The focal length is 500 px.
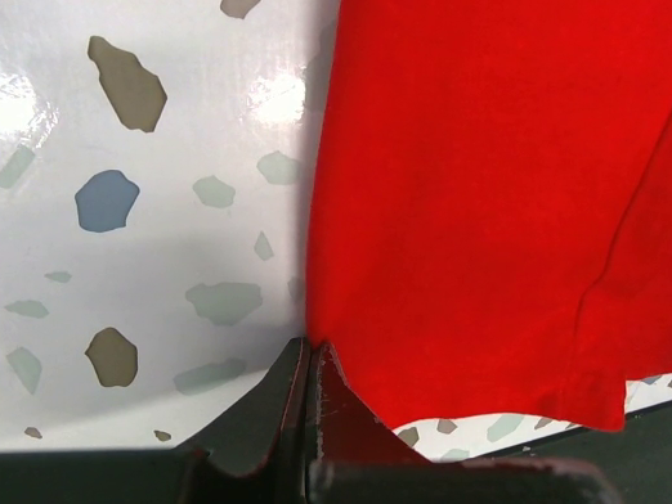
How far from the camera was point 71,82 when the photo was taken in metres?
0.098

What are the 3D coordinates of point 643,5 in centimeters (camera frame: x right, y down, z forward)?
(7.8, -6.3, 12.8)

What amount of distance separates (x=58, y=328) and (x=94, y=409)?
3.0 cm

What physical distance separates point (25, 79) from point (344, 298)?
0.090 meters

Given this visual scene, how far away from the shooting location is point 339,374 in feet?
0.365

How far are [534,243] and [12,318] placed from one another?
0.145m

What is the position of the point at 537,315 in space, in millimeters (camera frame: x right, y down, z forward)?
(70, 22, 174)

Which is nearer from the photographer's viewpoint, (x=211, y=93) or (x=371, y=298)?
(x=211, y=93)

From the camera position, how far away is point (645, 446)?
25.9cm

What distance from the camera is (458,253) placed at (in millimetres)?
149

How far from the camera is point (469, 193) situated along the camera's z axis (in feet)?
0.457

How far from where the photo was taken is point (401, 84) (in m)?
0.118

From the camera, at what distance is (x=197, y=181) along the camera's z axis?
0.116 meters

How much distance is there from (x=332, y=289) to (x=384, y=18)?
6.8cm

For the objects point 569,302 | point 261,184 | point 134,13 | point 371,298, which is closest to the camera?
point 134,13

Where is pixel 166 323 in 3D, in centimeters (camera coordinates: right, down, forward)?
(-4.5, 1.9, 13.2)

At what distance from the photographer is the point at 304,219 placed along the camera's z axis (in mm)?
129

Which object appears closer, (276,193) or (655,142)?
(276,193)

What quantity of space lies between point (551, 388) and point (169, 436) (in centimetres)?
14.3

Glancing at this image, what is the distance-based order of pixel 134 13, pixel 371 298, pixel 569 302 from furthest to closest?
pixel 569 302 > pixel 371 298 > pixel 134 13

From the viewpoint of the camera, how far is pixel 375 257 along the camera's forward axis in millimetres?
140

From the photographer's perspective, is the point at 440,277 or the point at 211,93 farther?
the point at 440,277
